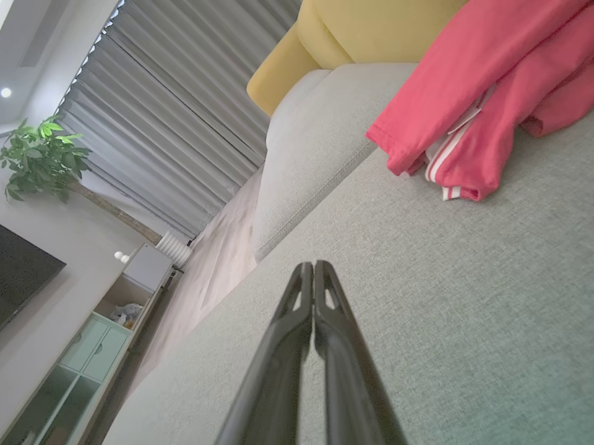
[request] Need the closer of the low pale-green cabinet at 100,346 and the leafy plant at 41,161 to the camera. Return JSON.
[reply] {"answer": "low pale-green cabinet"}
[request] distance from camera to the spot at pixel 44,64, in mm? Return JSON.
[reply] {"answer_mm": 3194}
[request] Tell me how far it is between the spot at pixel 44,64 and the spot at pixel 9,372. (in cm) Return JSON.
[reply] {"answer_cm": 297.0}
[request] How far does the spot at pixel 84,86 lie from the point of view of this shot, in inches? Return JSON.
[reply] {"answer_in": 132.3}
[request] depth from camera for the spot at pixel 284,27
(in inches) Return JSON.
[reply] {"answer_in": 125.4}
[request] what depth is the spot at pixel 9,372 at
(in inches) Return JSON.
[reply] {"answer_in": 71.2}
